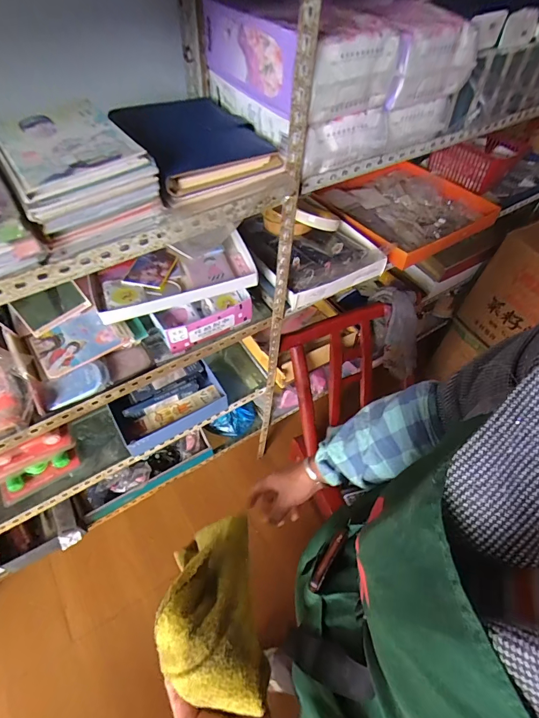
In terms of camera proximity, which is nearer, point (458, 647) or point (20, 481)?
point (458, 647)

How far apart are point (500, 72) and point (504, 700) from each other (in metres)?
0.921

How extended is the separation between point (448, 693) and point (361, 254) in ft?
2.549

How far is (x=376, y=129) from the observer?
562 millimetres

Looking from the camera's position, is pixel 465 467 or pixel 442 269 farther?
pixel 442 269

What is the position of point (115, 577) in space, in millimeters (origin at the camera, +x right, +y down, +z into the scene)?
(-482, 684, 1191)

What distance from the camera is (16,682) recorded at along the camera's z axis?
3.316ft

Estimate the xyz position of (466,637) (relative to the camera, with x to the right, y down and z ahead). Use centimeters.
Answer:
(8.1, 11.5, 15.7)

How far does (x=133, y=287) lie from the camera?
2.366 ft

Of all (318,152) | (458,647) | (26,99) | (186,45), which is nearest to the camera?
(458,647)

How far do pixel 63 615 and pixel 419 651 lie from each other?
1304 millimetres

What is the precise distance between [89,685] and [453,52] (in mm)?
1637

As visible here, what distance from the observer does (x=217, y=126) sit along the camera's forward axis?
56.1 cm

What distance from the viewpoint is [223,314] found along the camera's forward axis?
2.344ft

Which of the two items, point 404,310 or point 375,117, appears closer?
point 375,117

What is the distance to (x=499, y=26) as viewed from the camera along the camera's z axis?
665 millimetres

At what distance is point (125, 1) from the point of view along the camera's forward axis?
556 millimetres

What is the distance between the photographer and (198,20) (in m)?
0.560

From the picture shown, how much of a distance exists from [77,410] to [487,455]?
63.4 centimetres

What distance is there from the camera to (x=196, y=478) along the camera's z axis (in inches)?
52.15

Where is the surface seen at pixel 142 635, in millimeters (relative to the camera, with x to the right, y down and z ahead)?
(-381, 829, 1143)

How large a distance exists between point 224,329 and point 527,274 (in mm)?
904

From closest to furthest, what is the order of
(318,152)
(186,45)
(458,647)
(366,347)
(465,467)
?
(458,647)
(465,467)
(318,152)
(186,45)
(366,347)
